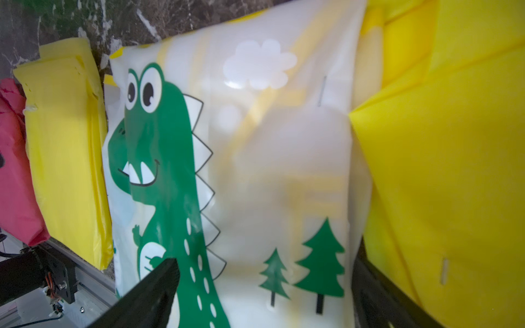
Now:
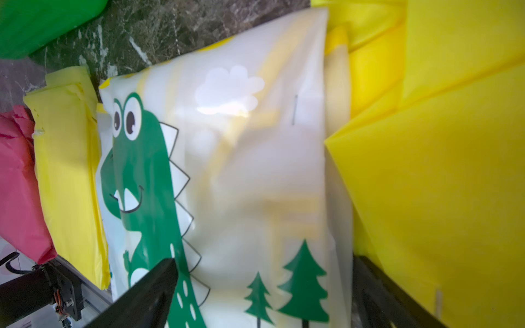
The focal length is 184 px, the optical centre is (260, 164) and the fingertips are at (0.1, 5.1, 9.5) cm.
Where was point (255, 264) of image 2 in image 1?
[274, 240]
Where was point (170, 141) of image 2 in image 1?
[194, 114]
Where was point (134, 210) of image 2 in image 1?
[150, 184]
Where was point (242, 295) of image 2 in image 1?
[258, 270]
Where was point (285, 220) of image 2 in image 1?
[307, 198]
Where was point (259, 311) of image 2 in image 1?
[274, 285]
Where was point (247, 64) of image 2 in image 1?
[280, 38]
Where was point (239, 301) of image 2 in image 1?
[254, 276]
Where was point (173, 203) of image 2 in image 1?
[194, 178]
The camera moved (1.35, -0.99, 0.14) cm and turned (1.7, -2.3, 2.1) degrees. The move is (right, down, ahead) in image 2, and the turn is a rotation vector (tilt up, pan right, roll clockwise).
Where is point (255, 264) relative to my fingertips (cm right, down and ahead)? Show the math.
In image 1: (274, 240)
Lens distortion: small
Corrected for the turn = (274, 240) rotated by (-1.7, 2.3, -2.1) degrees = (285, 246)
Disparity in x = 285 − 255 = 30 px
Pixels from centre = 285 − 260 = 25 px
Depth = (focal length × move right − pixels from centre × move ahead) ÷ disparity = (184 × 1.35 − 25 × 0.14) ÷ 30 = (248.4 − 3.5) ÷ 30 = 244.9 ÷ 30 = 8.2 cm
Right of the camera ≈ -0.2 cm
Down from the camera ≈ 4.1 cm
Offset = (right, down, depth) − fingertips = (-0.2, 4.1, 8.2) − (0.1, 5.1, 9.5) = (-0.3, -1.0, -1.3) cm
Would the fingertips close on that exact spot? maybe
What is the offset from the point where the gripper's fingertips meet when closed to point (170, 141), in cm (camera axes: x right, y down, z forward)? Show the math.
In image 1: (194, 114)
Lens distortion: small
Corrected for the turn = (194, 114) rotated by (-1.7, 2.3, -2.1) degrees = (201, 123)
Disparity in x = 201 − 170 = 31 px
Pixels from centre = 201 − 260 = -59 px
Depth = (focal length × move right − pixels from centre × move ahead) ÷ disparity = (184 × 1.35 − (-59) × 0.14) ÷ 31 = (248.4 − (-8.26)) ÷ 31 = 256.66 ÷ 31 = 8.3 cm
Right of the camera = (x − centre x) × depth ÷ focal length = (170 − 260) × 8.3 ÷ 184 = -4.1 cm
Down from the camera = (y − centre y) × depth ÷ focal length = (141 − 164) × 8.3 ÷ 184 = -1.0 cm
Offset = (right, down, depth) − fingertips = (-4.1, -1.0, 8.3) − (0.1, 5.1, 9.5) = (-4.2, -6.1, -1.2) cm
Would the fingertips close on that exact spot? no
